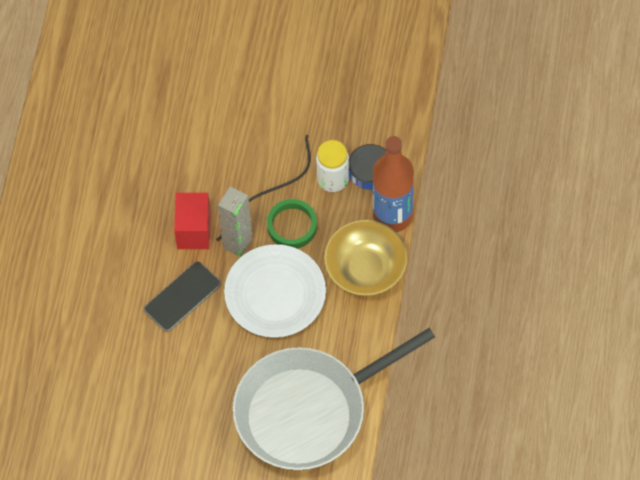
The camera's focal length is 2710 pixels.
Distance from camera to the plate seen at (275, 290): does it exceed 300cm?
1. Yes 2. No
1
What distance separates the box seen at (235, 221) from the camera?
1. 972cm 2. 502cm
2
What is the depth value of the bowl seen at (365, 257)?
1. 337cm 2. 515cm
2
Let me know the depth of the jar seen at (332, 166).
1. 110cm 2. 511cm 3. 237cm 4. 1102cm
2
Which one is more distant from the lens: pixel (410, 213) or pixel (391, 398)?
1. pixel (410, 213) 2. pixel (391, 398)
2
